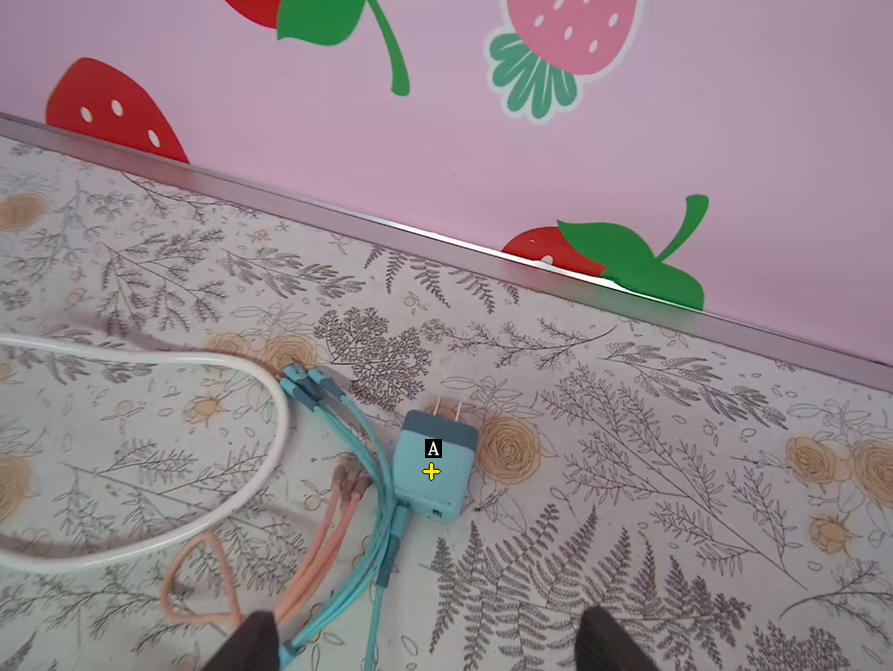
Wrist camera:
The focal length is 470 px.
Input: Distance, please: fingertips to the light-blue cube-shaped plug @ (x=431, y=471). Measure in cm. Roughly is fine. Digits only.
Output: 14
